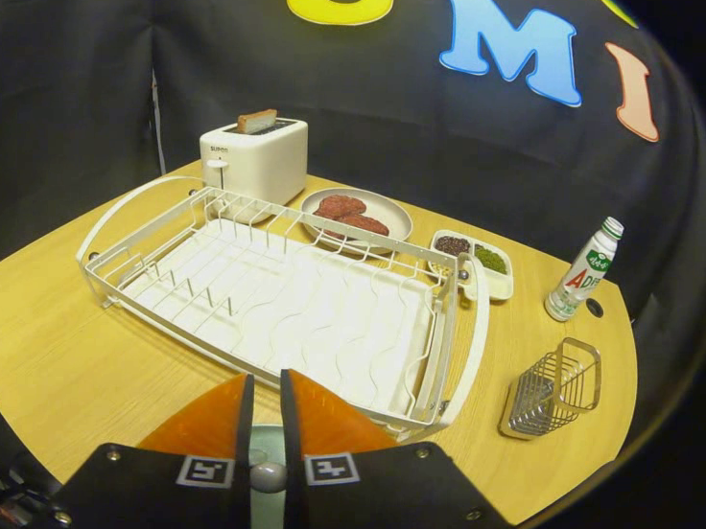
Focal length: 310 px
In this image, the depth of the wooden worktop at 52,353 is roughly 22.3 centimeters.
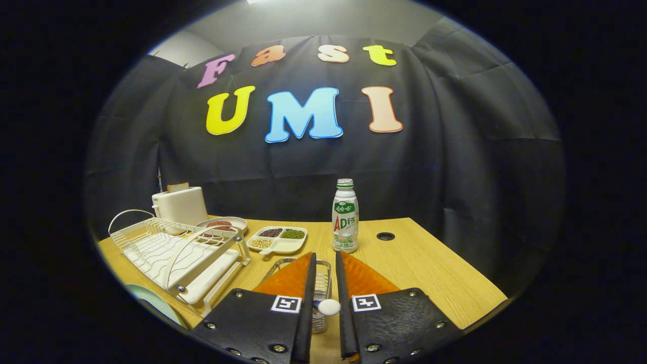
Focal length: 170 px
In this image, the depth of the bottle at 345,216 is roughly 35.2 centimeters.
